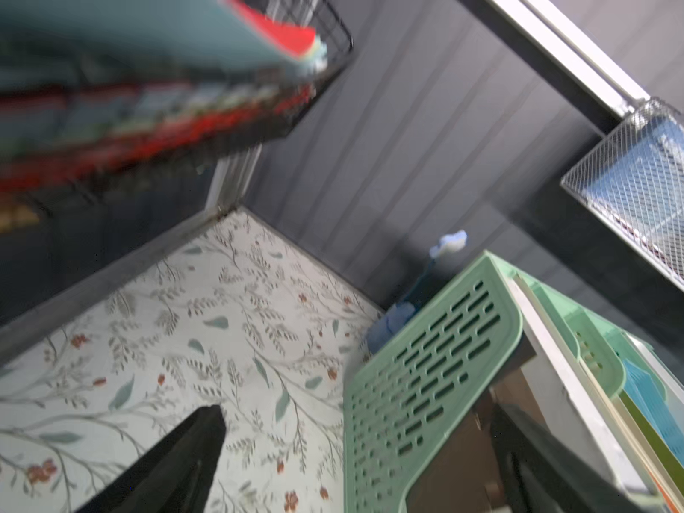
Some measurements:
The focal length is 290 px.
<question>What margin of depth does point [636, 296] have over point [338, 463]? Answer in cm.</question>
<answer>11.0 centimetres</answer>
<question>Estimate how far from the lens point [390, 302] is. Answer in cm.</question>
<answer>60.9 centimetres</answer>
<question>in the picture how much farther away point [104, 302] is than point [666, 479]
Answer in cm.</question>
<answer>14.1 centimetres</answer>
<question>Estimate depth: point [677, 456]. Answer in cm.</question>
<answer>24.3 centimetres</answer>
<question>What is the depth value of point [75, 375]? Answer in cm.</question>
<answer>28.5 centimetres</answer>
